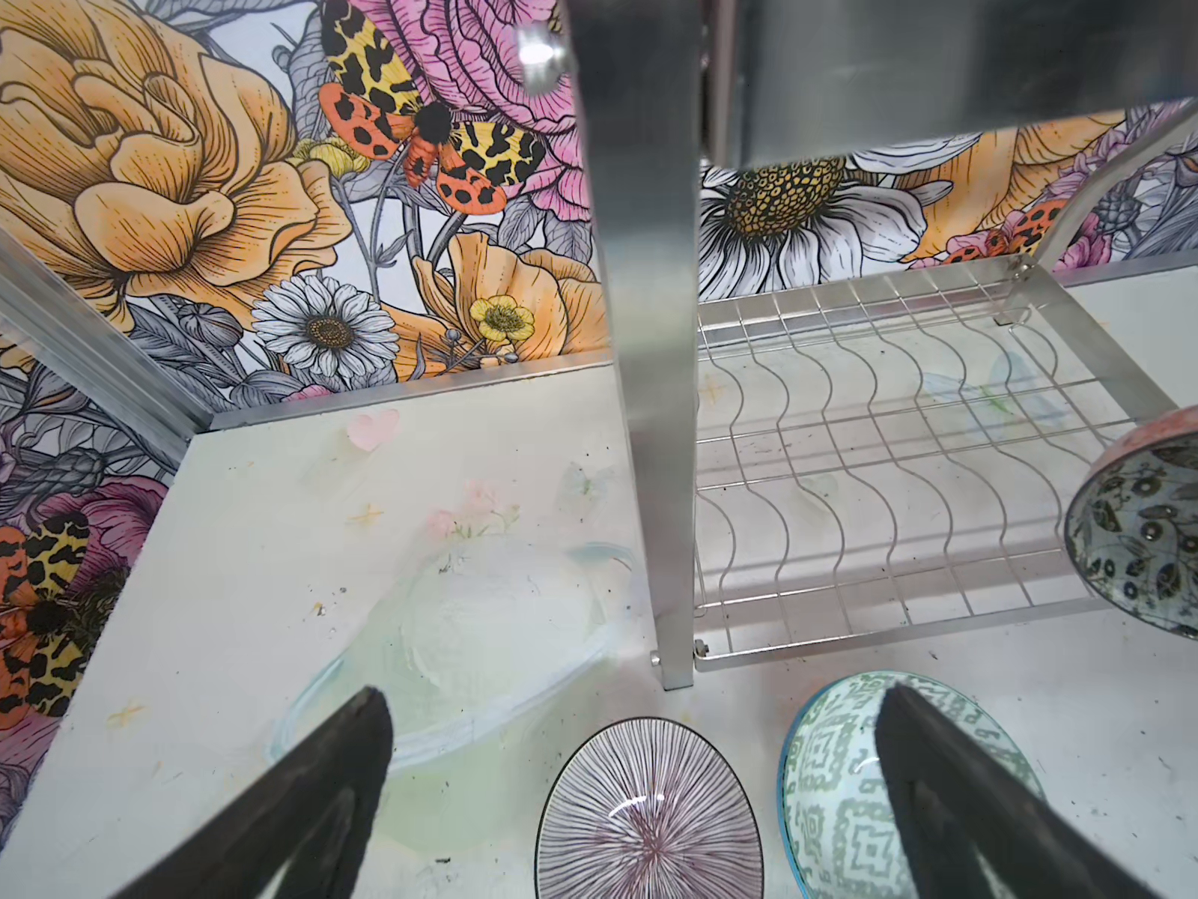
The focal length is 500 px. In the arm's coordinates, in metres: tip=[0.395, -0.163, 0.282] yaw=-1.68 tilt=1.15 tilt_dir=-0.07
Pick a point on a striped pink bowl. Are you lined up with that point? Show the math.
Striped pink bowl: pixel (647, 817)
Where the gripper would land, going straight down: (669, 822)
Offset right in the image ≈ -0.013 m
Offset up in the image ≈ 0.003 m
Image right, in the arm's axes = (cos(yaw), sin(yaw)) = (cos(-1.68), sin(-1.68)) = (-0.109, -0.994)
Image up, in the arm's axes = (-sin(yaw), cos(yaw)) = (0.994, -0.109)
Move = offset right · image right + offset up · image up = -0.013 · (-0.109, -0.994) + 0.003 · (0.994, -0.109) = (0.004, 0.013) m
Goal = tip + move = (0.395, -0.163) + (0.004, 0.013) = (0.399, -0.150) m
Length of the move = √(0.004² + 0.013²) = 0.014 m
Lined up (within 0.02 m)? 0.014 < 0.02, so yes
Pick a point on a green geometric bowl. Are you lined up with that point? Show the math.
Green geometric bowl: pixel (838, 801)
Where the gripper would land, going straight down: (669, 822)
Offset right in the image ≈ 0.097 m
Offset up in the image ≈ 0.007 m
Image right, in the arm's axes = (cos(yaw), sin(yaw)) = (cos(-1.68), sin(-1.68)) = (-0.109, -0.994)
Image up, in the arm's axes = (-sin(yaw), cos(yaw)) = (0.994, -0.109)
Move = offset right · image right + offset up · image up = 0.097 · (-0.109, -0.994) + 0.007 · (0.994, -0.109) = (-0.004, -0.097) m
Goal = tip + move = (0.395, -0.163) + (-0.004, -0.097) = (0.391, -0.260) m
Length of the move = √((-0.004)² + (-0.097)²) = 0.097 m
Lined up (within 0.02 m)? 0.097 ≥ 0.02, so no
